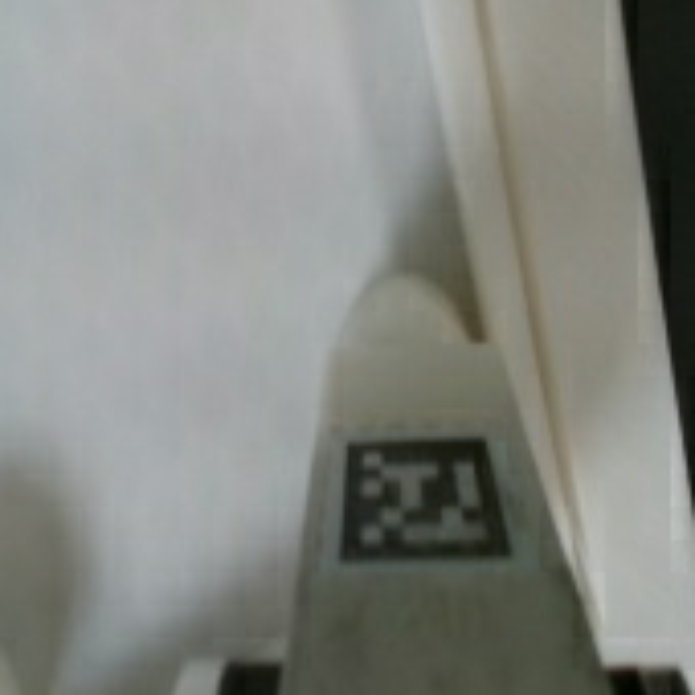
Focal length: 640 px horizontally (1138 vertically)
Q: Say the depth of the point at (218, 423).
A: 146 millimeters
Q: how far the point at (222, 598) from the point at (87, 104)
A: 67 millimeters
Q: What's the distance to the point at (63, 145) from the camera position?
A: 137 millimeters
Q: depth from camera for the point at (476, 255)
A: 121 millimeters
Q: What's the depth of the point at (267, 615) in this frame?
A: 153 millimeters
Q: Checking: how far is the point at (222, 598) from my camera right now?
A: 152 millimeters
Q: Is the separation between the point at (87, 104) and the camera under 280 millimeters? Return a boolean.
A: True
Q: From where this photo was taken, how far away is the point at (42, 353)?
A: 144 millimeters
